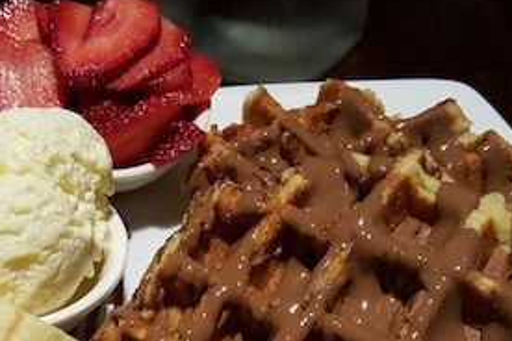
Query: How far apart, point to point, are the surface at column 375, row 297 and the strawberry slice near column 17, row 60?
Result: The segment joining the surface at column 375, row 297 and the strawberry slice near column 17, row 60 has a length of 15.4cm.
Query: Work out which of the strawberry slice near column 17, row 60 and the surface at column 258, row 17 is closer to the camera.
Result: Between the strawberry slice near column 17, row 60 and the surface at column 258, row 17, the one that comes first in depth is the strawberry slice near column 17, row 60.
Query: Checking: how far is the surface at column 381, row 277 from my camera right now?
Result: Relative to the camera, the surface at column 381, row 277 sits at a depth of 32.6cm.
